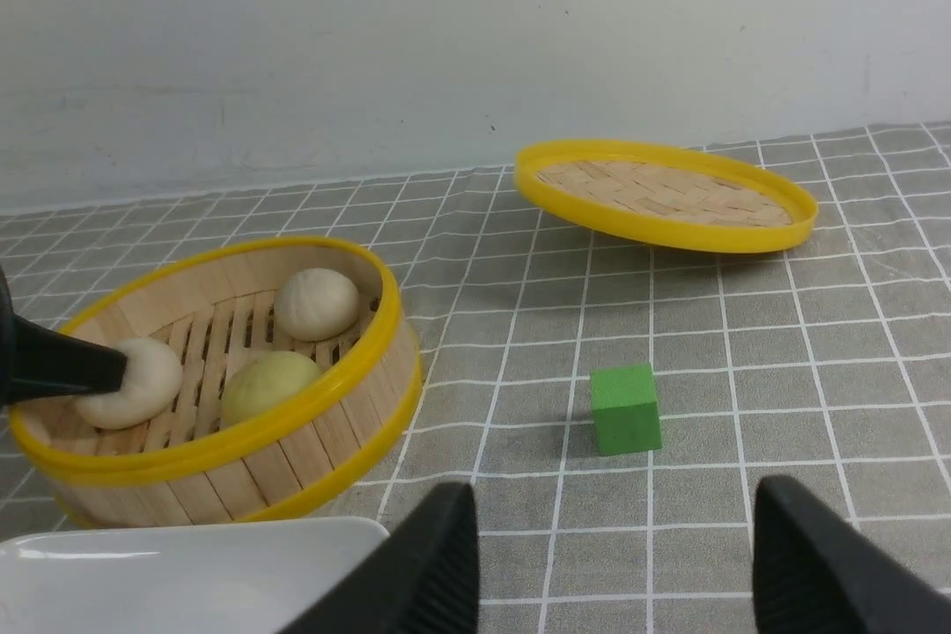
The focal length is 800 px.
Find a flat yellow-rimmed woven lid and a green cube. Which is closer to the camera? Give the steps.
Flat yellow-rimmed woven lid: at (665, 193), depth ≈ 63.6 cm
Green cube: at (625, 410), depth ≈ 41.4 cm
Depths: 41.4 < 63.6
Answer: green cube
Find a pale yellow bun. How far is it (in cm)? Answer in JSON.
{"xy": [265, 387], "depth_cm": 42.2}
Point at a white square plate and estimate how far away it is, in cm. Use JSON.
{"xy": [176, 563], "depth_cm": 39.7}
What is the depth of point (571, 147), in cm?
65.3
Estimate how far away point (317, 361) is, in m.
0.495
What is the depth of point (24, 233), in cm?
81.5
